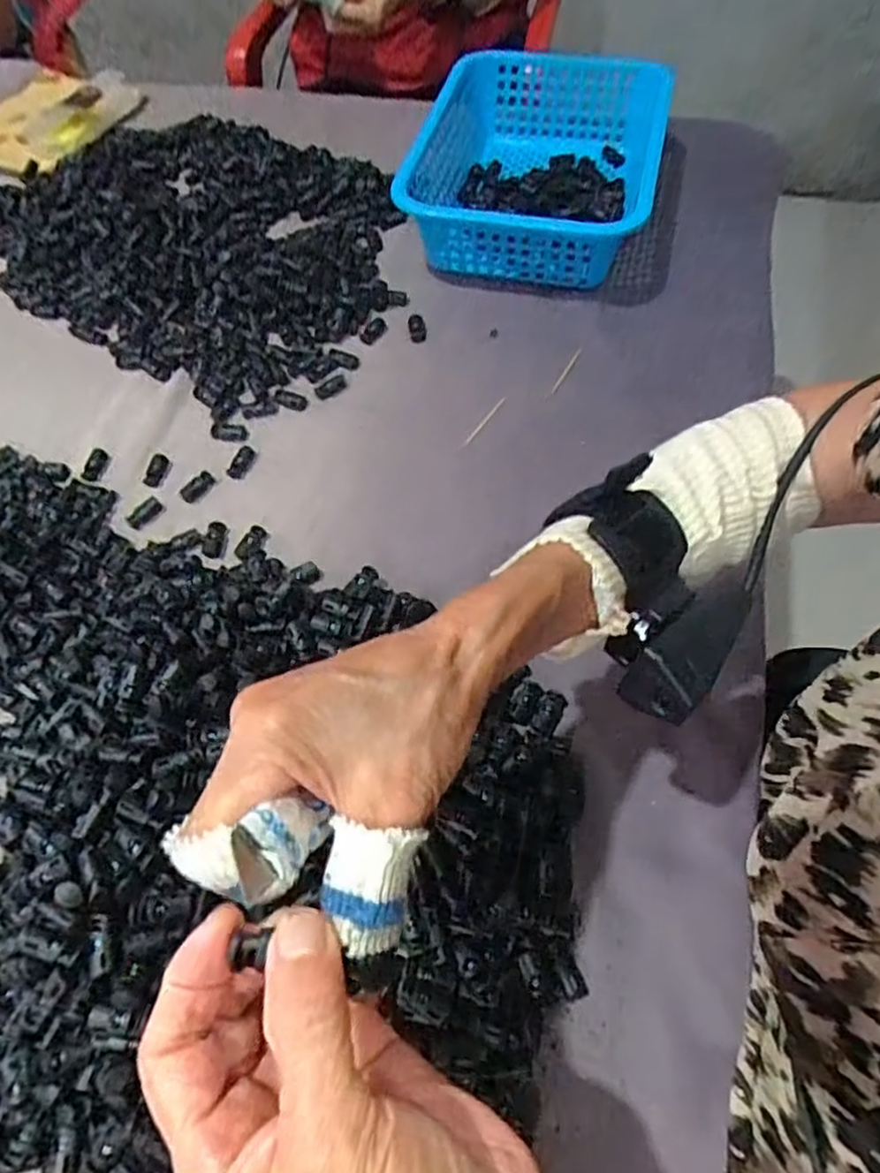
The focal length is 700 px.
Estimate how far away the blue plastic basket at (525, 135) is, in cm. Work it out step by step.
Endpoints: (395, 172), (660, 171)
True size ≈ 25.4 cm
Apparent size = √((660 - 395)² + (172 - 171)²) = 265 px
Depth = focal length · true size / apparent size = 700 · 25.4 / 265 = 67.1 cm
